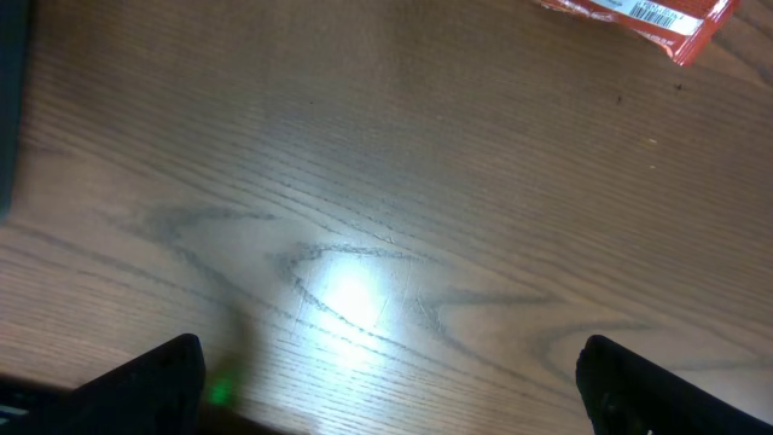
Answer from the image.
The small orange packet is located 248 mm from the end effector's fingertips.
